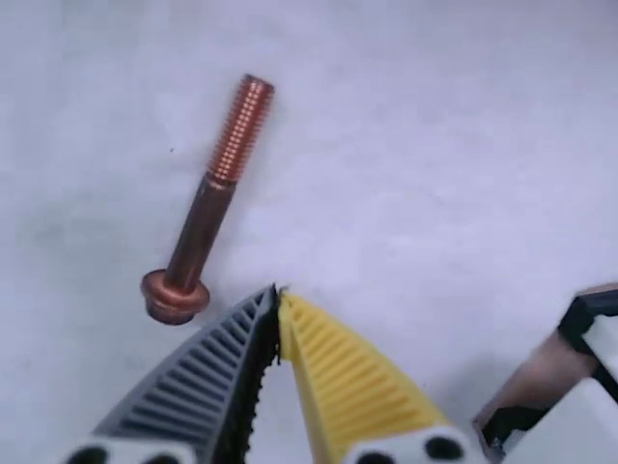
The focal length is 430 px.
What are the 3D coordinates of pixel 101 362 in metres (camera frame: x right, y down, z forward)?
(-0.076, 0.048, 0.161)

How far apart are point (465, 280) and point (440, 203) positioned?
1.15 inches

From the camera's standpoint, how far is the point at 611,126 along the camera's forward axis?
122mm

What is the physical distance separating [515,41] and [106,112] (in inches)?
4.43

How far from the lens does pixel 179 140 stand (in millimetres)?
127

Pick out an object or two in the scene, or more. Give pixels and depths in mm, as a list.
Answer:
- table (463, 145): 126 mm
- bolt (208, 207): 126 mm

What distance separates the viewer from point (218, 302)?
0.149 m

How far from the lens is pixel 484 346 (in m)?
0.154

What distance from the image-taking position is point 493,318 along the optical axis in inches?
5.87

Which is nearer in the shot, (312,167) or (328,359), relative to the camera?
(328,359)

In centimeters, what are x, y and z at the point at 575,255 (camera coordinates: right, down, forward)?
(8.4, 0.7, 13.9)

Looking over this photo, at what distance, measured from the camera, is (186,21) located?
11.4cm

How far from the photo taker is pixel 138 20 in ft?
0.374

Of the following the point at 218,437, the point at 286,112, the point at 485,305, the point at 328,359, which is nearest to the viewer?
the point at 218,437

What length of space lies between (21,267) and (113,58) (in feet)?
0.253

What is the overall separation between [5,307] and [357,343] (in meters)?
0.126

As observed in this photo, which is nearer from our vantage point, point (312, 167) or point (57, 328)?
point (312, 167)

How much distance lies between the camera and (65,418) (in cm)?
17.3
